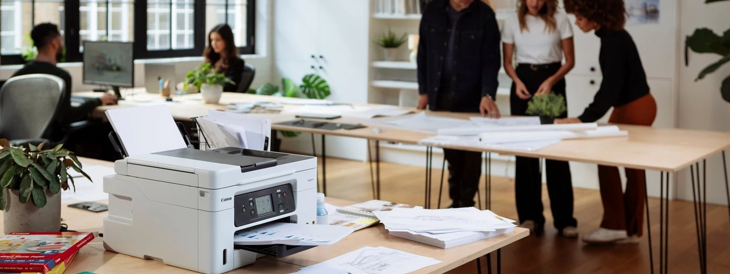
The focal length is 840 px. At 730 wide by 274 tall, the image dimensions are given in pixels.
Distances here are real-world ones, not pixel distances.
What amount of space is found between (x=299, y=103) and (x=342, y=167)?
69.1 inches

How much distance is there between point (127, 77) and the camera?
5.72 m

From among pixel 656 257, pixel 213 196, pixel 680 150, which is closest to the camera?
pixel 213 196

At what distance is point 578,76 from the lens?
19.9ft

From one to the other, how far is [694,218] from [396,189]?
2062 mm

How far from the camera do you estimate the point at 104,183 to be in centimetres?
204

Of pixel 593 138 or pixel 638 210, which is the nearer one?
pixel 593 138

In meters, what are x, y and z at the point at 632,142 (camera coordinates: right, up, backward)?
(1.20, -0.02, -3.76)

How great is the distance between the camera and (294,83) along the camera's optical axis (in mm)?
7714

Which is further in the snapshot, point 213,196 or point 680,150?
point 680,150

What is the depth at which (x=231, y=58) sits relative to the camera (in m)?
6.31

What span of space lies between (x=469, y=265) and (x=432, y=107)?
1206 millimetres

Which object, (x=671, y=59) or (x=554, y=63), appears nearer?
(x=554, y=63)

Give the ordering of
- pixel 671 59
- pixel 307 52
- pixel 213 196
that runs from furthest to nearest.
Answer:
pixel 307 52 → pixel 671 59 → pixel 213 196

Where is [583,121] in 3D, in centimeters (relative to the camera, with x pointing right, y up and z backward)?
(110, 8, -424)

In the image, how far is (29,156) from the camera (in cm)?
211

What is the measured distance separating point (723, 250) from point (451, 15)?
6.58 ft

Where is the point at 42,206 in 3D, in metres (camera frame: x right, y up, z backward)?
(-0.81, -0.18, -2.12)

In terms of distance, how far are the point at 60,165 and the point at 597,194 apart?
15.2ft

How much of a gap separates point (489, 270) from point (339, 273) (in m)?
0.67

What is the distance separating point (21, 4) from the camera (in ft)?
19.4

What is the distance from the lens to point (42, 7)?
6032mm

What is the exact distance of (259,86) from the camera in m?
7.75
